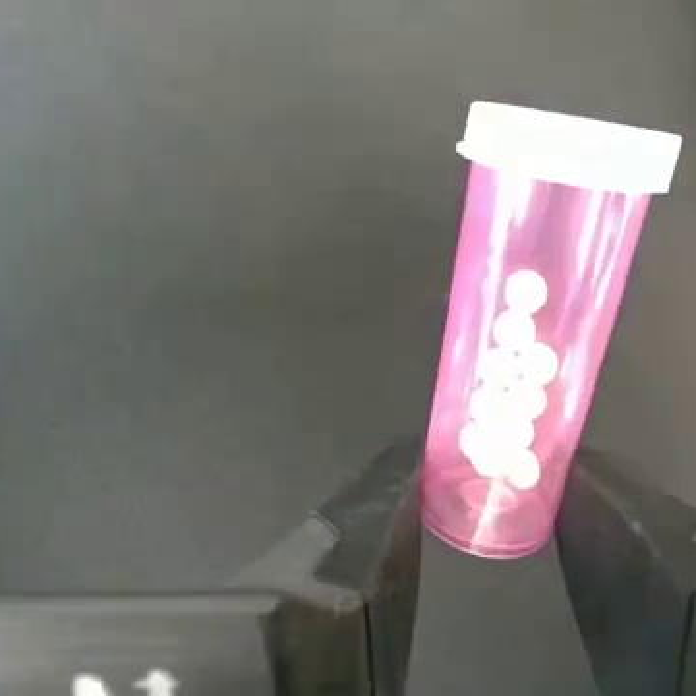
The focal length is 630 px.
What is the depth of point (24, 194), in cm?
11.9
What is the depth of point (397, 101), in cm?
12.6
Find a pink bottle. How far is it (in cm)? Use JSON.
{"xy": [569, 173], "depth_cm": 7.4}
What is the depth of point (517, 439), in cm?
8.8
